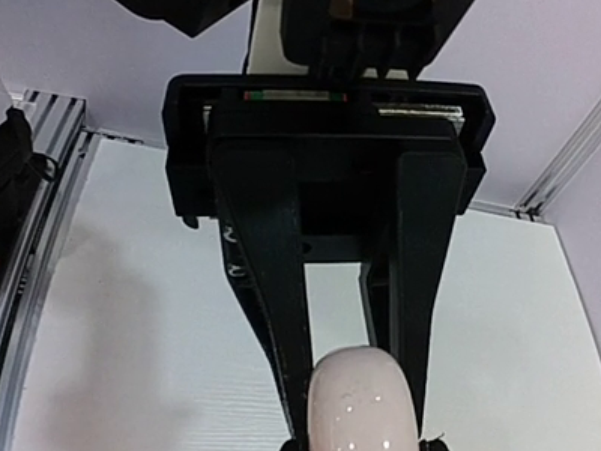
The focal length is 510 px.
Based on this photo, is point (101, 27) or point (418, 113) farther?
point (101, 27)

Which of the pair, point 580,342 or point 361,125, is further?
point 580,342

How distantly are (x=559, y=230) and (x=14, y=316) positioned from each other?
2.522 ft

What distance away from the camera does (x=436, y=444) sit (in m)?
0.086

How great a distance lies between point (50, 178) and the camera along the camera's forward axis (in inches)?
22.24

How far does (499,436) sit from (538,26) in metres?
0.504

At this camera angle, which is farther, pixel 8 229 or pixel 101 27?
pixel 101 27

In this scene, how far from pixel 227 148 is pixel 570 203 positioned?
754mm

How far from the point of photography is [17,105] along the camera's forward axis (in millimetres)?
624

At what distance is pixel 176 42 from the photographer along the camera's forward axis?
1.989 ft

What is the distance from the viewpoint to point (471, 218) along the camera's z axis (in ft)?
2.386

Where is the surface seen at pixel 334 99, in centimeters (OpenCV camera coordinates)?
(0.9, -3.6, 14.3)

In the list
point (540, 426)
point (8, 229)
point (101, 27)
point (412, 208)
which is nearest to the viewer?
point (412, 208)

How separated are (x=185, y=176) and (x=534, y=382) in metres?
0.558

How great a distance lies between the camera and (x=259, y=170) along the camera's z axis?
0.434 ft

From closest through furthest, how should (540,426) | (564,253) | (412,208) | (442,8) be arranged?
(442,8) < (412,208) < (540,426) < (564,253)

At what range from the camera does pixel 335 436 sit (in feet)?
0.274

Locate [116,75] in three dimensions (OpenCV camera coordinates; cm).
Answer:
(-25.1, -19.7, 64.2)

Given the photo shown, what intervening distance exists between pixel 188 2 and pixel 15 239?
41.5 centimetres

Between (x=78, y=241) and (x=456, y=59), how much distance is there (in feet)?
1.672

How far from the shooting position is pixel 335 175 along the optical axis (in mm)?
147

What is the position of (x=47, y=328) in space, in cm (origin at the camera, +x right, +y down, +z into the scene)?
(-25.2, 10.3, 46.2)

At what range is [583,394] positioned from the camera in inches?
22.43
